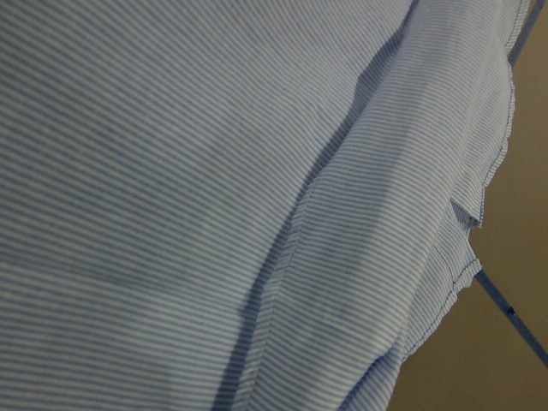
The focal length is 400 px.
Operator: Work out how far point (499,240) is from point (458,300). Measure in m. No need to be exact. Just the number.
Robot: 0.07
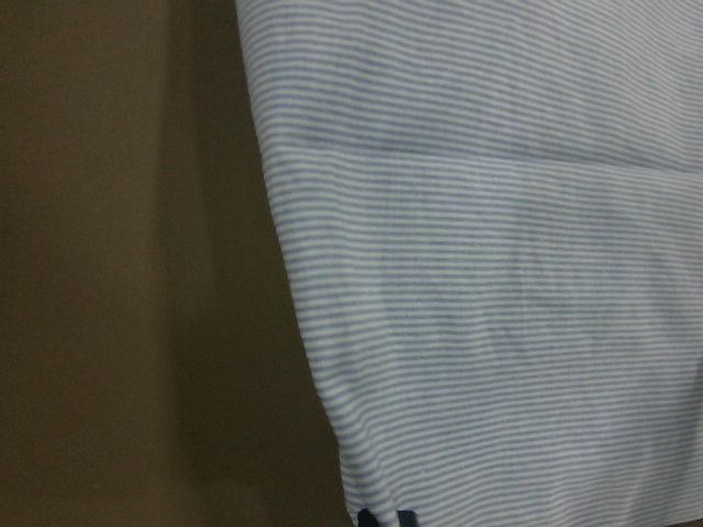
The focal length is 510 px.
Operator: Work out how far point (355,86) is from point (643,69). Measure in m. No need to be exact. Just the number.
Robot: 0.14
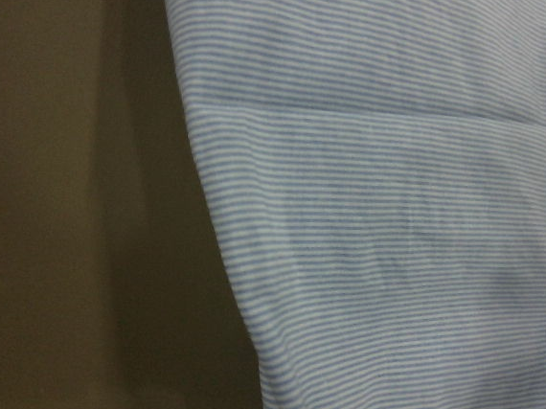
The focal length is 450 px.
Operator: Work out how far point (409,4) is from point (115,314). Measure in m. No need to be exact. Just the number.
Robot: 0.18
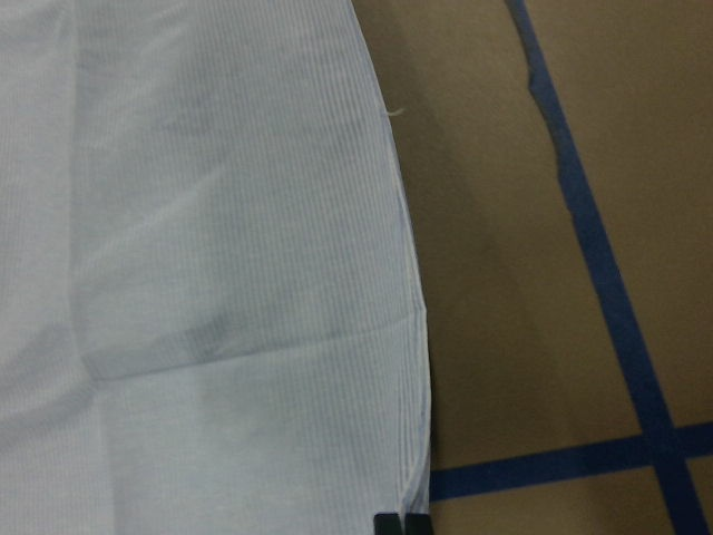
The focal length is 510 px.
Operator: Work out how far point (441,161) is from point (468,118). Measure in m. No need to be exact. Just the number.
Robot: 0.02
